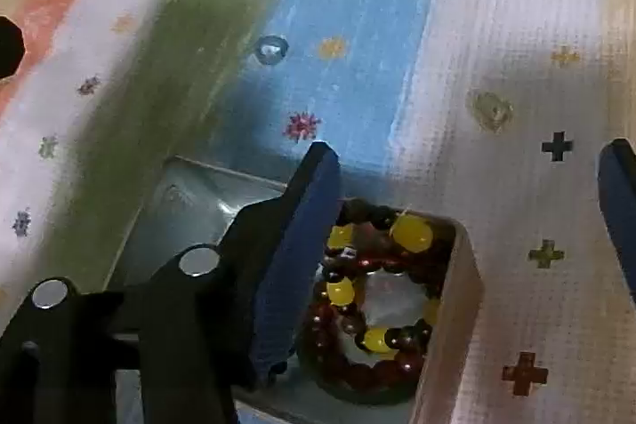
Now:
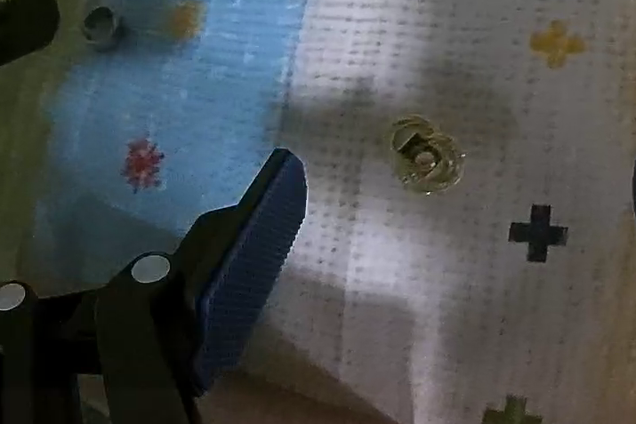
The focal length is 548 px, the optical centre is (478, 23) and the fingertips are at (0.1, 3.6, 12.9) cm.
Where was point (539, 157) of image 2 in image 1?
[556, 111]
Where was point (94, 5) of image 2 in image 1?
[259, 38]
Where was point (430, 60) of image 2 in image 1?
[494, 65]
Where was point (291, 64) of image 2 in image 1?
[412, 68]
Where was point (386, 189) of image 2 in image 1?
[470, 129]
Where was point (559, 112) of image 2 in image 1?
[567, 89]
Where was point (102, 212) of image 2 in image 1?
[265, 158]
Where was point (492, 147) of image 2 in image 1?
[530, 107]
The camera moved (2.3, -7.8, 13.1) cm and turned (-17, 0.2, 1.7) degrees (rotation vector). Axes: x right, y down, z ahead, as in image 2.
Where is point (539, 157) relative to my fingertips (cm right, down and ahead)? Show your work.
Match in image 1: (556, 111)
Lens distortion: small
With the camera's turn undone = (556, 111) rotated by (17, -0.2, -1.7) degrees = (554, -55)
Parallax in y = -55 - 157 = -212 px
Pixels from centre = -55 - 23 = -78 px
Depth = (focal length * move down - pixels from centre * move ahead) / parallax = (548 * (-7.8) - (-78) * 13.1) / (-212) = (-4274.4 - (-1021.8)) / (-212) = -3252.6 / (-212) = 15.3 cm
Right of the camera ≈ 1.7 cm
Down from the camera ≈ 3.9 cm
Offset = (right, down, depth) - fingertips = (1.7, 3.9, 15.3) - (0.1, 3.6, 12.9) = (1.6, 0.3, 2.4) cm
Between the fingers? no
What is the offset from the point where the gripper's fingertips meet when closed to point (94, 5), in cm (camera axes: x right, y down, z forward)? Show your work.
Match in image 1: (259, 38)
Lens distortion: too large to triangulate
Depth by eye ≈ 19.8 cm
Right of the camera ≈ -16.9 cm
Down from the camera ≈ -0.8 cm
Offset = (right, down, depth) - fingertips = (-16.9, -0.8, 19.8) - (0.1, 3.6, 12.9) = (-17.0, -4.4, 6.9) cm
Between the fingers? no
